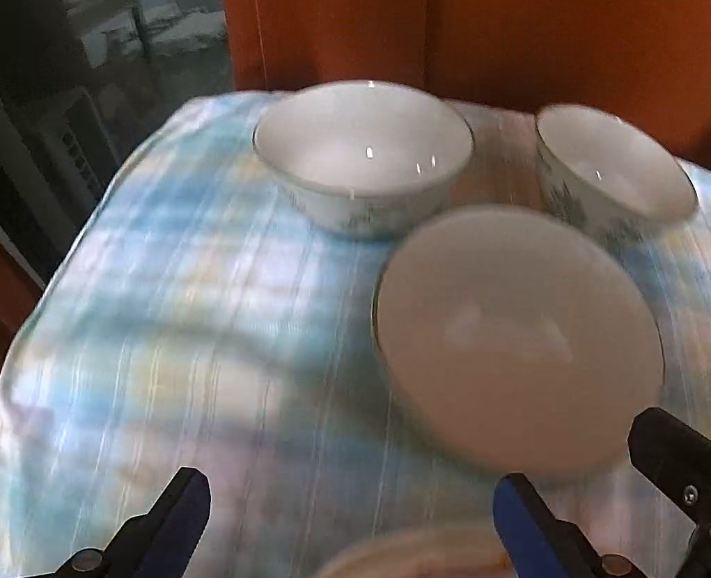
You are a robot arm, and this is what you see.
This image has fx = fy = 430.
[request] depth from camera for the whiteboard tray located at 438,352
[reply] not in frame
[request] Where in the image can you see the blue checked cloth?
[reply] 178,319
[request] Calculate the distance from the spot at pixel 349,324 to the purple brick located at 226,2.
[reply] not in frame
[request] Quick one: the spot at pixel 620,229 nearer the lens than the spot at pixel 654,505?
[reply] no
